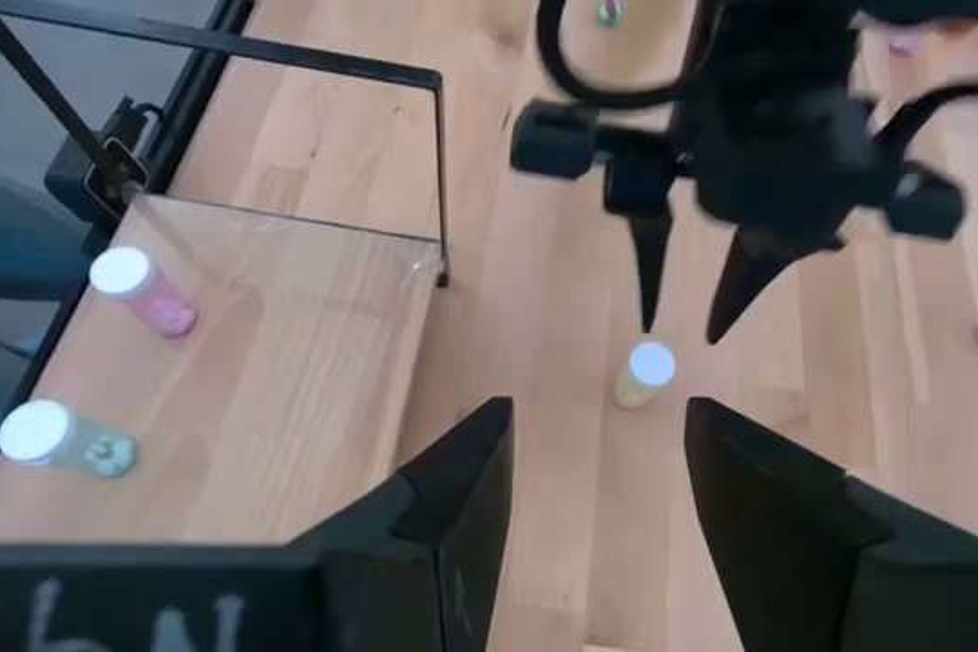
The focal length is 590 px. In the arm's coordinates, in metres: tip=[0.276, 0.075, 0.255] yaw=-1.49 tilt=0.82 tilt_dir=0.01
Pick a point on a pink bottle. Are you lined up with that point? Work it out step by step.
Pink bottle: pixel (129, 279)
Where the gripper would land if lowered vertically: (519, 550)
Error right in the picture: about -0.196 m
Error up in the picture: about 0.108 m
Picture right, in the arm's axes = (cos(yaw), sin(yaw)) = (cos(-1.49), sin(-1.49)) = (0.081, -0.997)
Picture up, in the arm's axes = (-sin(yaw), cos(yaw)) = (0.997, 0.081)
Move = error right * picture right + error up * picture up = -0.196 * (0.081, -0.997) + 0.108 * (0.997, 0.081) = (0.092, 0.204) m
New position = tip + move = (0.276, 0.075) + (0.092, 0.204) = (0.368, 0.279) m
Distance to move = sqrt(0.092^2 + 0.204^2) = 0.224 m
Lined up (within 0.02 m)? 0.224 >= 0.02, so no
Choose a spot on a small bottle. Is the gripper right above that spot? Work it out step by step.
Small bottle: pixel (47, 435)
Where the gripper would land if lowered vertically: (519, 550)
Error right in the picture: about -0.208 m
Error up in the picture: about 0.033 m
Picture right, in the arm's axes = (cos(yaw), sin(yaw)) = (cos(-1.49), sin(-1.49)) = (0.081, -0.997)
Picture up, in the arm's axes = (-sin(yaw), cos(yaw)) = (0.997, 0.081)
Move = error right * picture right + error up * picture up = -0.208 * (0.081, -0.997) + 0.033 * (0.997, 0.081) = (0.016, 0.210) m
New position = tip + move = (0.276, 0.075) + (0.016, 0.210) = (0.292, 0.285) m
Distance to move = sqrt(0.016^2 + 0.210^2) = 0.211 m
Lined up (within 0.02 m)? 0.211 >= 0.02, so no
